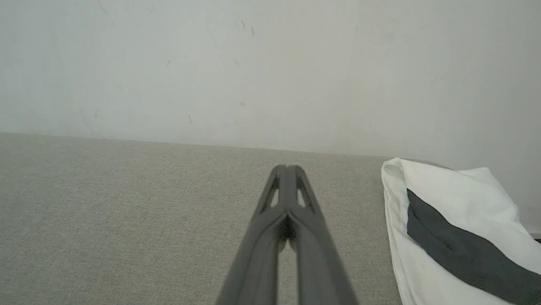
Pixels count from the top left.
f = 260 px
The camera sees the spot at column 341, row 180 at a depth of 0.413m.
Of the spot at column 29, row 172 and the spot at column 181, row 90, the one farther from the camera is the spot at column 181, row 90.
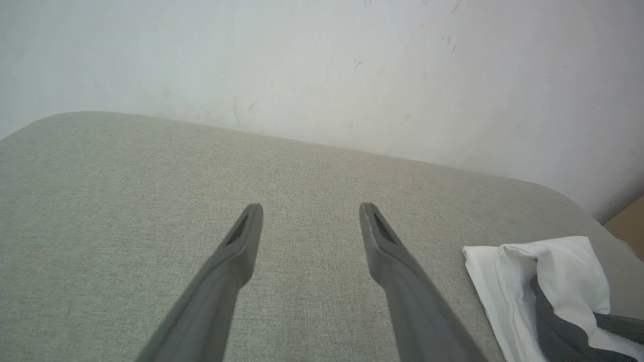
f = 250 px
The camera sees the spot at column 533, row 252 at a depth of 0.240m.
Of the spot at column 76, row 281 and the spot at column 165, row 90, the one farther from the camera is the spot at column 165, row 90.
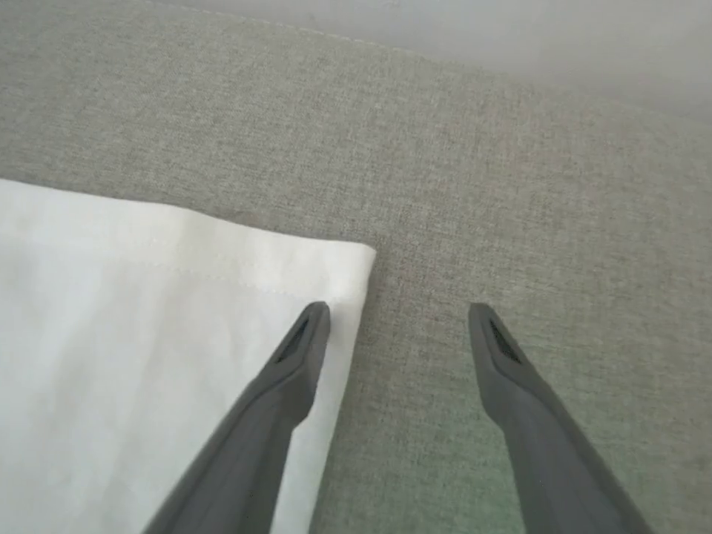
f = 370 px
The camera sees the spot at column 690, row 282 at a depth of 0.124m.
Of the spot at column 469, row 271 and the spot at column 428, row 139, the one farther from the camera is the spot at column 428, row 139.
